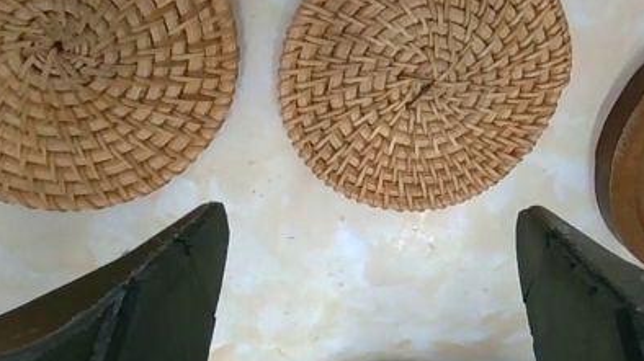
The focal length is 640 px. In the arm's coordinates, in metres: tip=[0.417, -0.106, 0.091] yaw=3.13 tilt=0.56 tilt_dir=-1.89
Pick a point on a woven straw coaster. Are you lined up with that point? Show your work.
Woven straw coaster: pixel (41, 30)
Where the gripper would land: (336, 130)
Error right in the picture: about -0.085 m
Error up in the picture: about 0.038 m
Picture right, in the arm's axes = (cos(yaw), sin(yaw)) = (cos(3.13), sin(3.13)) = (-1.000, 0.012)
Picture up, in the arm's axes = (-sin(yaw), cos(yaw)) = (-0.012, -1.000)
Move = error right * picture right + error up * picture up = -0.085 * (-1.000, 0.012) + 0.038 * (-0.012, -1.000) = (0.085, -0.039) m
Goal = tip + move = (0.417, -0.106) + (0.085, -0.039) = (0.502, -0.145) m
Distance to move = sqrt(0.085^2 + (-0.039)^2) = 0.094 m
Lined up (within 0.02 m)? 0.094 >= 0.02, so no
